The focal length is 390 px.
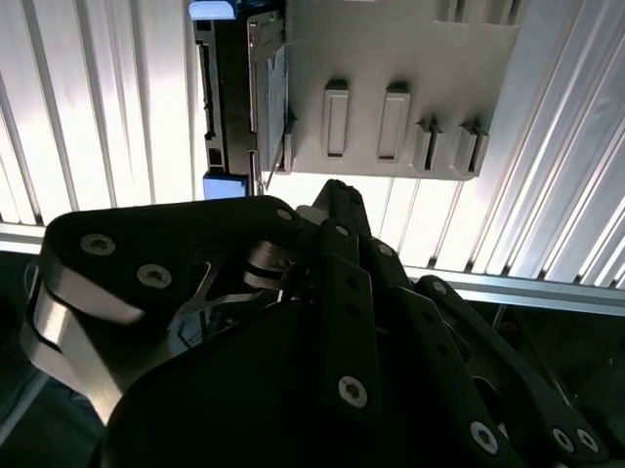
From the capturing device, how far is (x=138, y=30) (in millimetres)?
289

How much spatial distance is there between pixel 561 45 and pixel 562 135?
0.072 metres

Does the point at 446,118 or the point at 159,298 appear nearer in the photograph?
the point at 159,298

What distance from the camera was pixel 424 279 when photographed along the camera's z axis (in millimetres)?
123

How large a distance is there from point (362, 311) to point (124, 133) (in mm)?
317

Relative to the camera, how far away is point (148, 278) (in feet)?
0.244

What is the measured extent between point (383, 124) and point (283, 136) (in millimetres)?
83

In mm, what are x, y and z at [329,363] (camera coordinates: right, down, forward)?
(3, 23, 69)

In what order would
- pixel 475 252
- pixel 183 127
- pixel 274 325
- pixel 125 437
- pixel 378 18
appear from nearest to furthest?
1. pixel 125 437
2. pixel 274 325
3. pixel 378 18
4. pixel 183 127
5. pixel 475 252

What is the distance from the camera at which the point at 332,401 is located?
0.062 meters

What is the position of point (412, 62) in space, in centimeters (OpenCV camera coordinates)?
(7.6, -12.8, 29.0)

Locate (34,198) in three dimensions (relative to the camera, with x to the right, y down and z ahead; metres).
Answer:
(-0.267, -0.032, 0.368)

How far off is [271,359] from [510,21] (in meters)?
0.286

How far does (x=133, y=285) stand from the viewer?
0.071m

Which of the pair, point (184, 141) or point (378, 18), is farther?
point (184, 141)

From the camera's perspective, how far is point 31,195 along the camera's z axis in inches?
14.44

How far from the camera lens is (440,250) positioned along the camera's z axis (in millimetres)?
388

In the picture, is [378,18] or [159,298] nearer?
[159,298]

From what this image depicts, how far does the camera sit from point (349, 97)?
0.304 metres

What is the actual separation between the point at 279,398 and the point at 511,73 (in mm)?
320

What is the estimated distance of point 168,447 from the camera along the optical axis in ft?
0.175

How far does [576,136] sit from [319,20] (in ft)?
0.764

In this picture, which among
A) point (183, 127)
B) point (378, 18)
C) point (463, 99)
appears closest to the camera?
point (378, 18)
